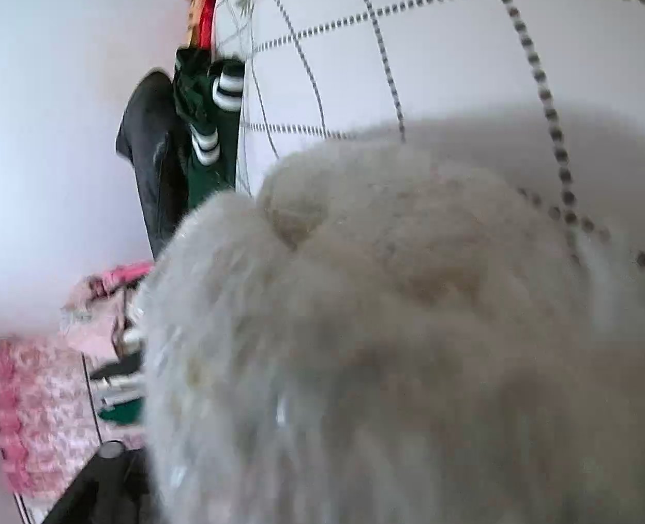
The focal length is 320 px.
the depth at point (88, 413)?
1.56 m
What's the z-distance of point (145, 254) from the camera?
1.73 m
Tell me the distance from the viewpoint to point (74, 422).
1.51 m
